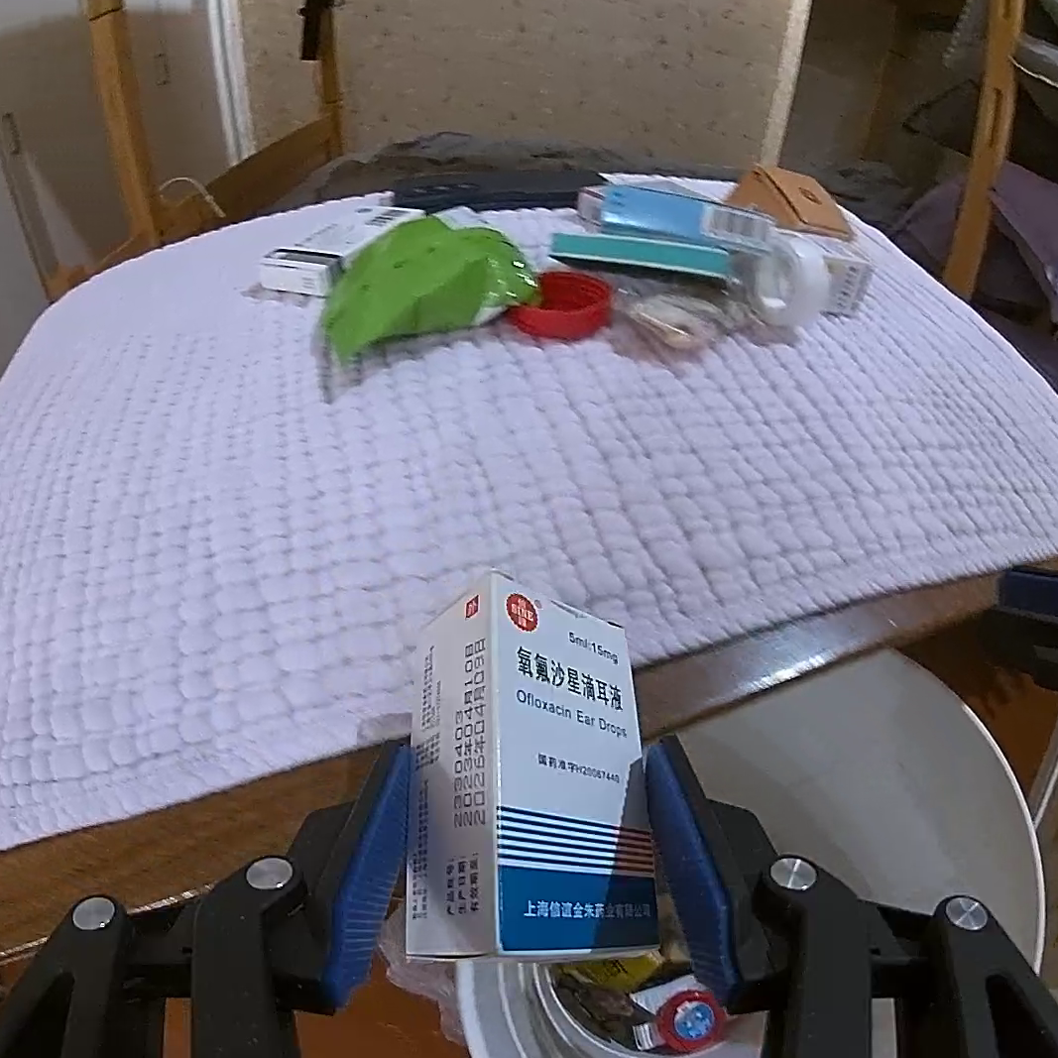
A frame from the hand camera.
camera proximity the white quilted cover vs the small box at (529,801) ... The small box
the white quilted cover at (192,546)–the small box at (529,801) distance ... 6 in
